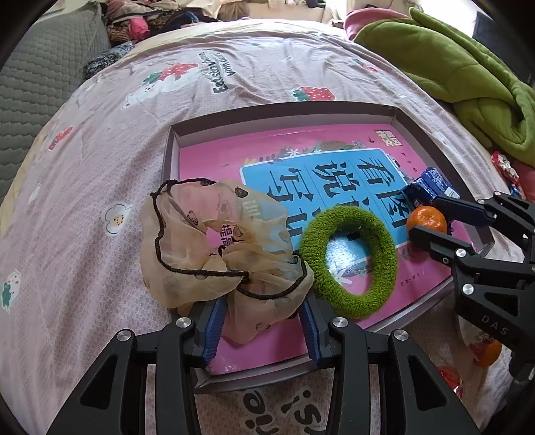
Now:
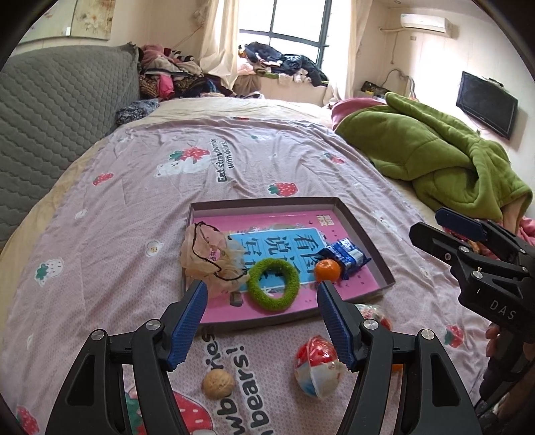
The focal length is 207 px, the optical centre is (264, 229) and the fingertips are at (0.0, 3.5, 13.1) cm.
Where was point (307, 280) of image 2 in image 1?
[397, 241]
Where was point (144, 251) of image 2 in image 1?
[102, 228]
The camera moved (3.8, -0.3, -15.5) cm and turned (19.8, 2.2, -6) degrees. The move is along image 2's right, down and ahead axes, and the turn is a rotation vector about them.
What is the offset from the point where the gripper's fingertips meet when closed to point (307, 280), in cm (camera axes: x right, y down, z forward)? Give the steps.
Match in image 1: (397, 241)
Lens distortion: too large to triangulate
Depth ~ 29.3 cm
Right of the camera ~ 6.4 cm
Down from the camera ~ 7.4 cm
Offset = (right, down, depth) - fingertips = (6.4, 7.4, 29.3) - (0.0, 3.5, 13.1) = (6.4, 3.9, 16.2) cm
Between the fingers? no
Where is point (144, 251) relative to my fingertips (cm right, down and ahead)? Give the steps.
Match in image 1: (102, 228)
Lens distortion: too large to triangulate
Depth ~ 28.8 cm
Right of the camera ~ -18.9 cm
Down from the camera ~ 3.4 cm
Offset = (right, down, depth) - fingertips = (-18.9, 3.4, 28.8) - (0.0, 3.5, 13.1) = (-18.9, -0.1, 15.7) cm
Between the fingers? no
